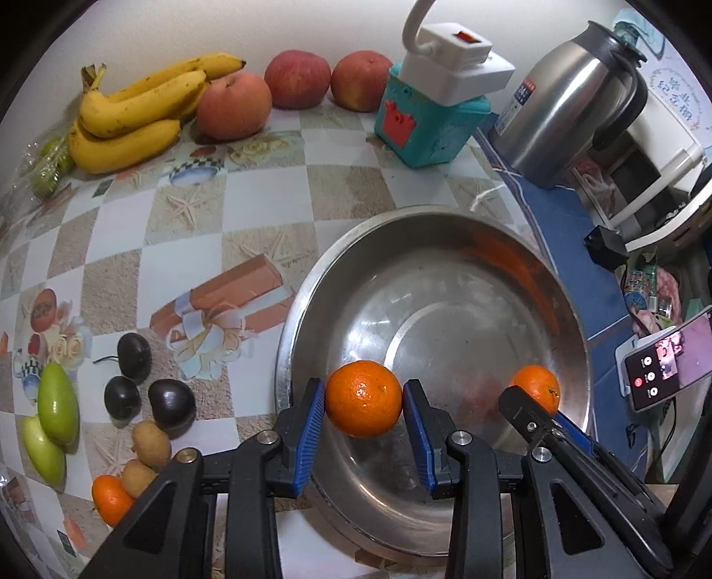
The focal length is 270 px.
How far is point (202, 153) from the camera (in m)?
0.188
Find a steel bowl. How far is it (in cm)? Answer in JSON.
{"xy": [436, 294], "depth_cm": 18.9}
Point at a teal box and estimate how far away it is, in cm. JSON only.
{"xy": [423, 131], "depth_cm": 18.9}
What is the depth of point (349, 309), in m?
0.166
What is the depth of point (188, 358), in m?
0.141
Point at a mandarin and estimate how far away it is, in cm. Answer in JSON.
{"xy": [364, 394], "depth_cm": 11.3}
